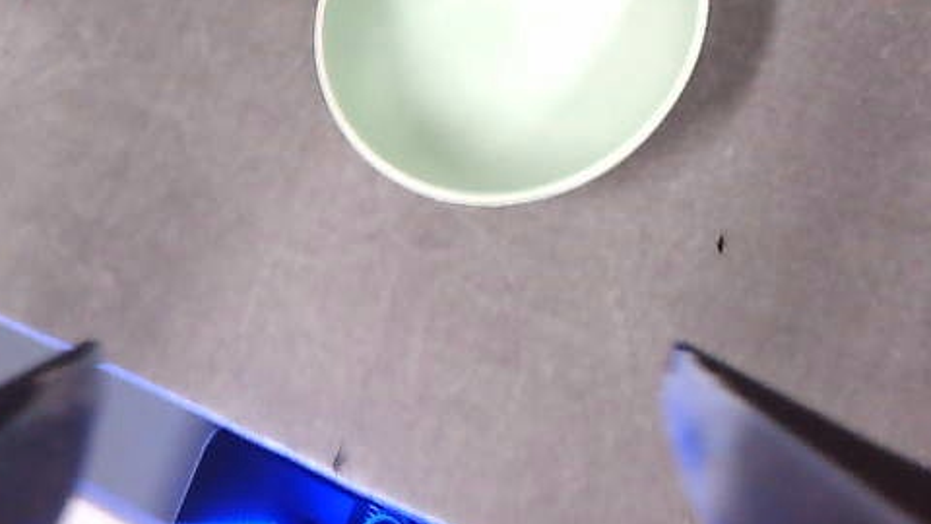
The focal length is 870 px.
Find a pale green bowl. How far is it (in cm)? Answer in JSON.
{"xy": [513, 12], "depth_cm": 35.8}
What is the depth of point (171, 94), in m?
0.40
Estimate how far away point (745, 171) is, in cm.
31.8
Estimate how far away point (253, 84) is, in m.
0.39
